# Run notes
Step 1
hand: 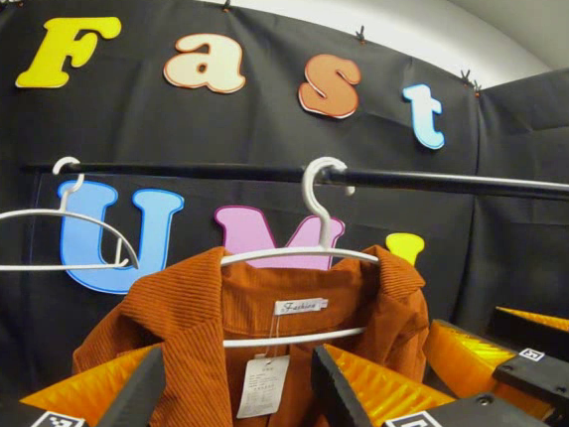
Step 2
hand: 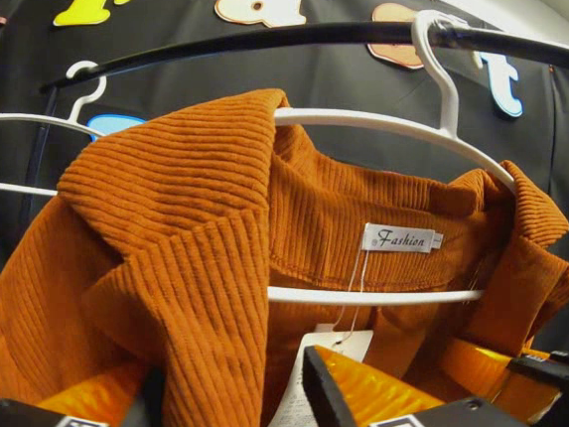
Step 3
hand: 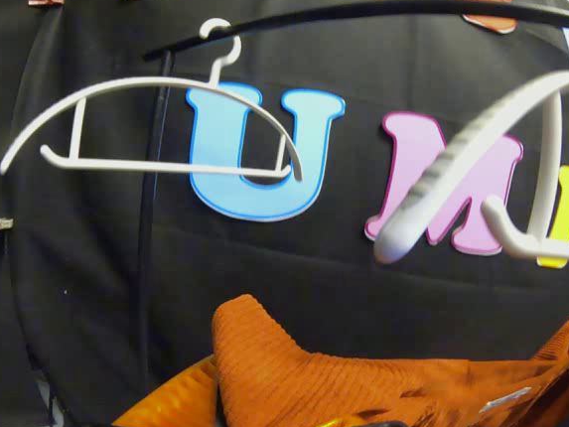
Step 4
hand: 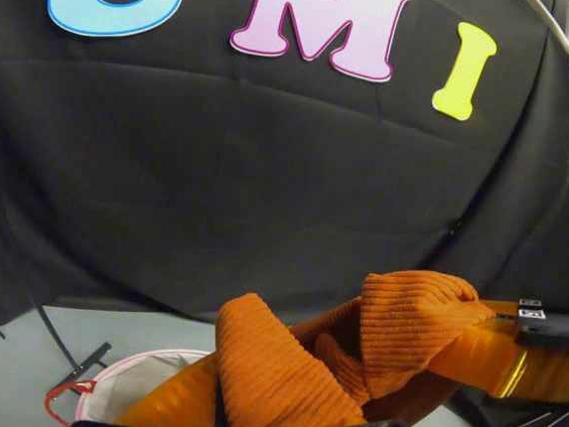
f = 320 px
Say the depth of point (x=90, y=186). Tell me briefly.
Estimated at 22.6 inches.
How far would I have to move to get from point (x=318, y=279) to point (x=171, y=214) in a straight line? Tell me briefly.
roughly 17.3 inches
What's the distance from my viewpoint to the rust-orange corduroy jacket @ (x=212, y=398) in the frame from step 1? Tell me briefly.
About 7.5 inches.
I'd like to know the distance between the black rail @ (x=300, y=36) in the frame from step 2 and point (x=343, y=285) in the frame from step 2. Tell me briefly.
About 6.9 inches apart.
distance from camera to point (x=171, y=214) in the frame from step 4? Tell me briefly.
About 26.0 inches.
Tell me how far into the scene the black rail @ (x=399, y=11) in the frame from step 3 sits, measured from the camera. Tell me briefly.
7.2 inches.
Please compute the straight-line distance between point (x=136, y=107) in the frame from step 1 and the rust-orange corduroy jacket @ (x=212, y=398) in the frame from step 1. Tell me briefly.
Roughly 30.2 inches.
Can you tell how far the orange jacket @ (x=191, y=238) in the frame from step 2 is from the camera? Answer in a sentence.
That's 3.4 inches.
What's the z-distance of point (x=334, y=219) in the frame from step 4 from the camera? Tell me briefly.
29.1 inches from the camera.
